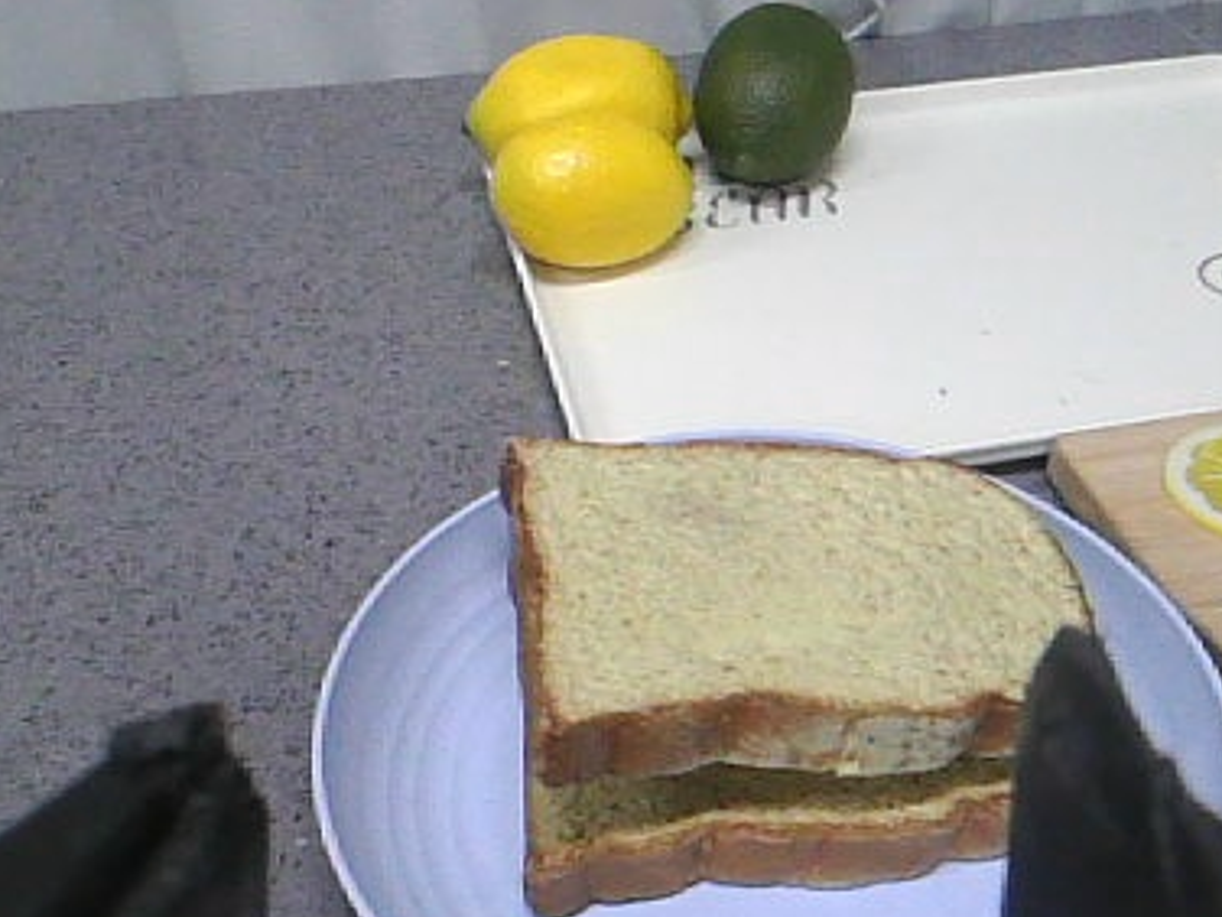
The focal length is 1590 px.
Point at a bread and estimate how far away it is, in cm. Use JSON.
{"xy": [784, 642], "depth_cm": 36.6}
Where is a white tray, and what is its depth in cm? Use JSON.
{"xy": [1038, 258], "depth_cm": 62.2}
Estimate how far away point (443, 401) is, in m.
0.550
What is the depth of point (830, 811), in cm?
37.3
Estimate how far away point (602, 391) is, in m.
0.550
